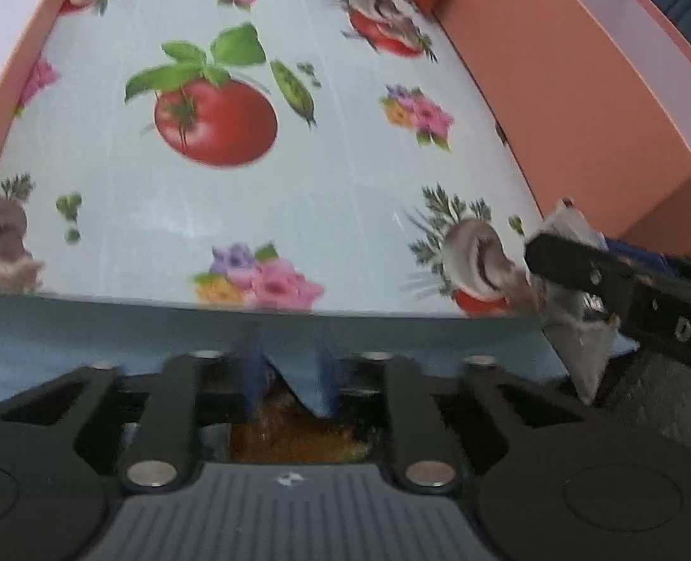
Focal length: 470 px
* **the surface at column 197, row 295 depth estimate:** 7.7 inches.
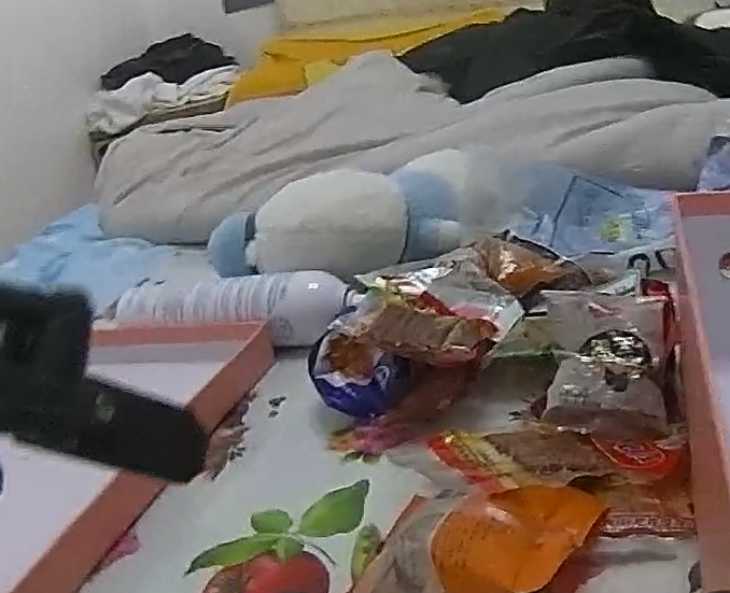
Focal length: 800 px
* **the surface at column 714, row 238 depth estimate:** 18.7 inches.
